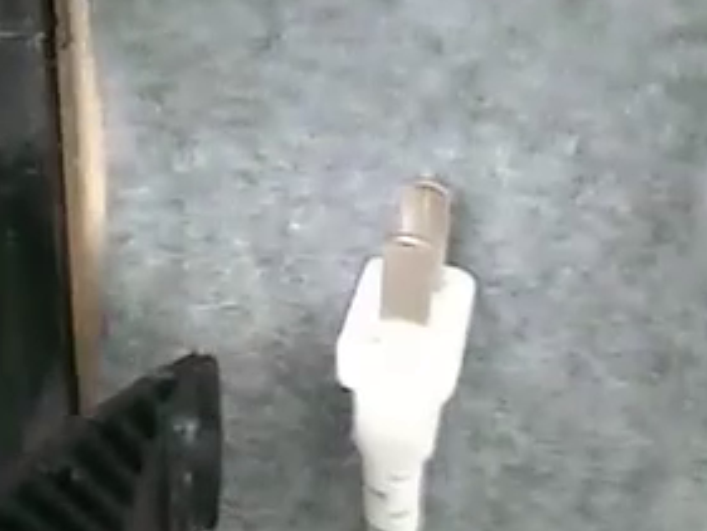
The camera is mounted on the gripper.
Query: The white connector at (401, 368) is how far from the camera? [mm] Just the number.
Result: 143
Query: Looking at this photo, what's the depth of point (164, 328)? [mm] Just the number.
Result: 156
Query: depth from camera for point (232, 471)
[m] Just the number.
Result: 0.164
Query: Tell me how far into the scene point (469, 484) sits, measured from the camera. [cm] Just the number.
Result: 16.6
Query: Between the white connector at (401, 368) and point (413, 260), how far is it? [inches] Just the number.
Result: 0.6
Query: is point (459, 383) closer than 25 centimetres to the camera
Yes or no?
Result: Yes
